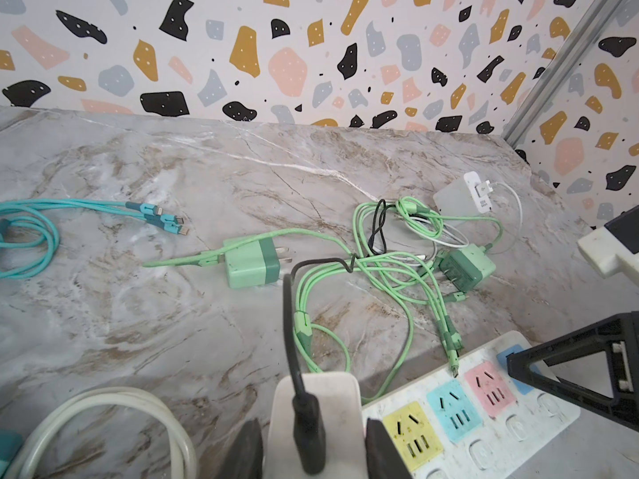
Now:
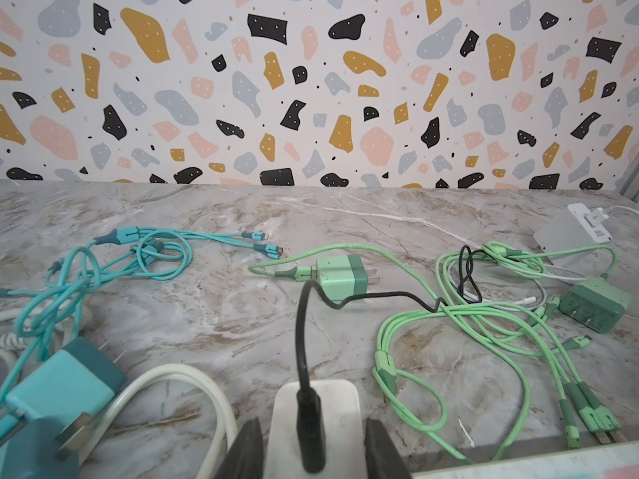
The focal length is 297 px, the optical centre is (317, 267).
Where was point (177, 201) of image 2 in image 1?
[18, 140]
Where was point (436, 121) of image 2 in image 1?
[354, 48]
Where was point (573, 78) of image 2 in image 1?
[488, 15]
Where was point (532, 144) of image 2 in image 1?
[443, 83]
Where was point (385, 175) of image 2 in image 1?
[299, 108]
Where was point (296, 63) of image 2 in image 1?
out of view
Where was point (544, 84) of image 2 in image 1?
[461, 18]
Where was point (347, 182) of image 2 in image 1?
[255, 114]
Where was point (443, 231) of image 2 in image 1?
[356, 188]
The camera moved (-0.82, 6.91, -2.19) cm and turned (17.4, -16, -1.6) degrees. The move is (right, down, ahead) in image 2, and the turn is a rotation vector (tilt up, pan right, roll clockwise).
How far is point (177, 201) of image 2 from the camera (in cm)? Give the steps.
In image 1: (18, 140)
Lens distortion: small, but non-square pixels can throw off triangulation
Estimated depth ≈ 42.9 cm
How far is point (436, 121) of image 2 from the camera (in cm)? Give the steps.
In image 1: (354, 48)
Lens distortion: small, but non-square pixels can throw off triangulation
Estimated depth ≈ 49.0 cm
